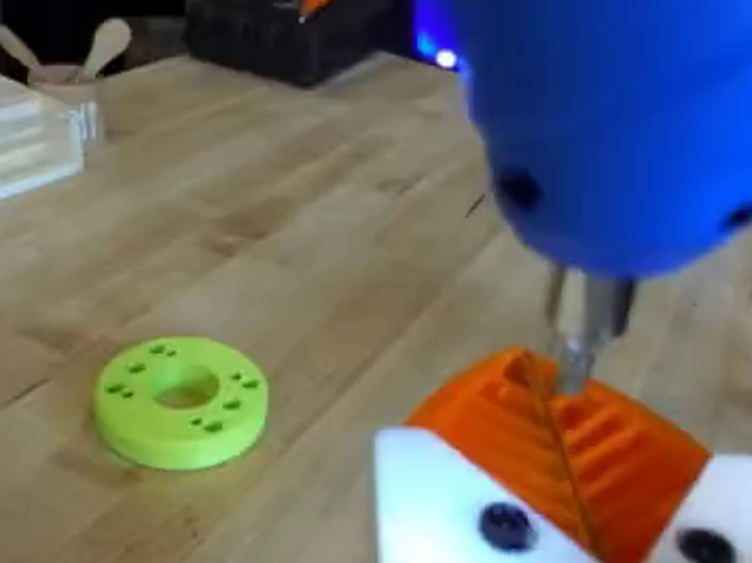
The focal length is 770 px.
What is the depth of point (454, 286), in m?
0.565
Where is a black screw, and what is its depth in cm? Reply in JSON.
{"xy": [503, 523], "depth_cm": 11.4}
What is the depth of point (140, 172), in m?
0.658
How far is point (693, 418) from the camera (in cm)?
47.2
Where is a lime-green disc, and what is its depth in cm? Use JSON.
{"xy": [183, 398], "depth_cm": 42.0}
